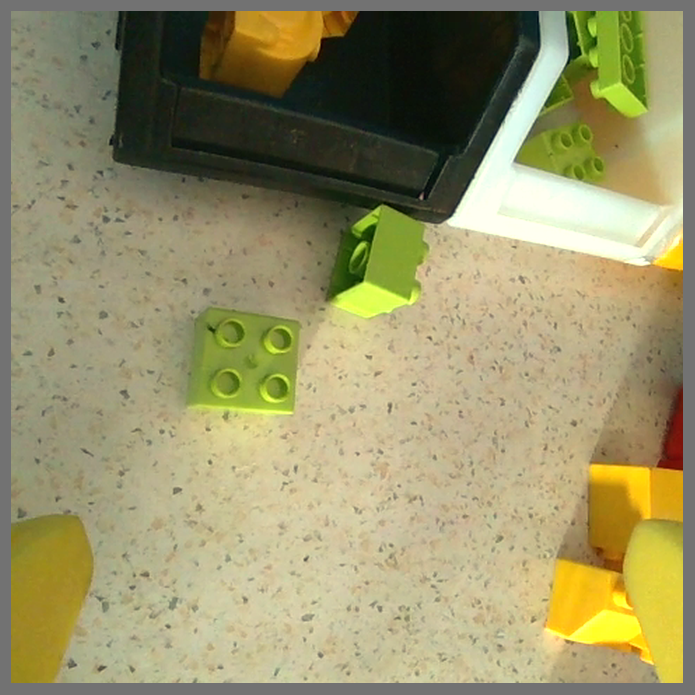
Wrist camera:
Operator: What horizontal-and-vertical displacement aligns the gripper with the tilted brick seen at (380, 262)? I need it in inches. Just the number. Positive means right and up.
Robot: [0.3, 0.5]
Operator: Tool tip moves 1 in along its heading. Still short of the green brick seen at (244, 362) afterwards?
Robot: yes
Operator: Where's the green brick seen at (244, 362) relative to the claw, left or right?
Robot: left
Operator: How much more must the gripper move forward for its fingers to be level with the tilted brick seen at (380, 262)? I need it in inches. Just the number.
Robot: 4.5
